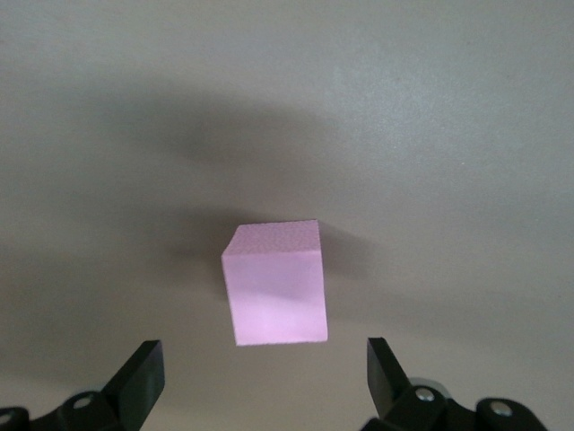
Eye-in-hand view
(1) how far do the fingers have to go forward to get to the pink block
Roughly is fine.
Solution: 5 cm.
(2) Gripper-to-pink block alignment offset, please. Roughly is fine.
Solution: Right by 0 cm, up by 3 cm.
